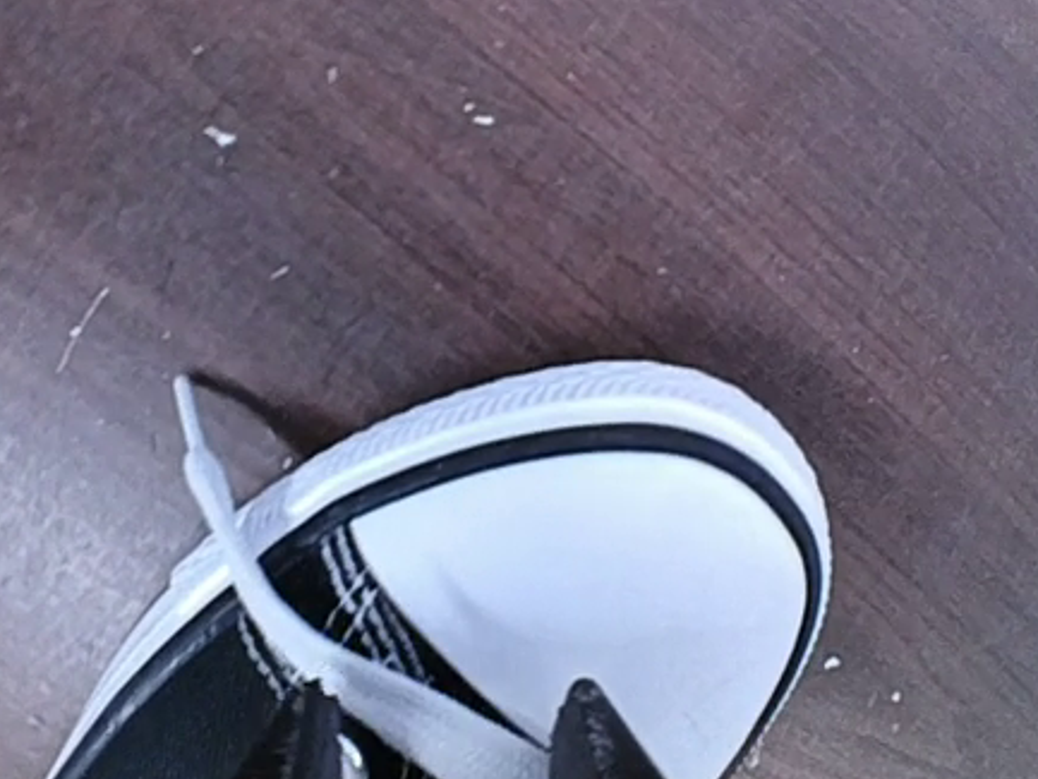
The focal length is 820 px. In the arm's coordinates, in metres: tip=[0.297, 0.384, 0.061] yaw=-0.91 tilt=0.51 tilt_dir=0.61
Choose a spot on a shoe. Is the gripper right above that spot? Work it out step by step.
Shoe: at (598, 538)
Going straight down, the gripper lands at: (443, 703)
Error right in the image ≈ 0.020 m
Error up in the image ≈ 0.021 m
Image right, in the arm's axes = (cos(yaw), sin(yaw)) = (cos(-0.91), sin(-0.91)) = (0.614, -0.790)
Image up, in the arm's axes = (-sin(yaw), cos(yaw)) = (0.790, 0.614)
Move = error right × image right + error up × image up = 0.020 × (0.614, -0.790) + 0.021 × (0.790, 0.614) = (0.029, -0.003) m
Target = tip + move = (0.297, 0.384) + (0.029, -0.003) = (0.326, 0.381) m
Length of the move = √(0.029² + (-0.003)²) = 0.029 m
Lined up (within 0.02 m)? 0.029 ≥ 0.02, so no
